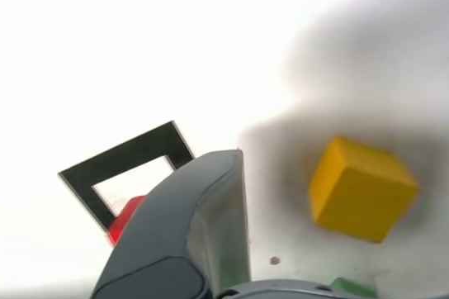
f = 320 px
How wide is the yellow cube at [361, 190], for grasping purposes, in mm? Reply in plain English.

The span of the yellow cube at [361, 190] from edge to edge is 57 mm.

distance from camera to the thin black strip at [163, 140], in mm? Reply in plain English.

The camera sees the thin black strip at [163, 140] at a depth of 205 mm.

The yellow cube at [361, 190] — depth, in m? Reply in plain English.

The yellow cube at [361, 190] has a depth from the camera of 0.164 m.

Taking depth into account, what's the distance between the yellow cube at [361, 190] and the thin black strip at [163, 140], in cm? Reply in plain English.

As the crow flies, the yellow cube at [361, 190] to the thin black strip at [163, 140] is 12.2 cm.

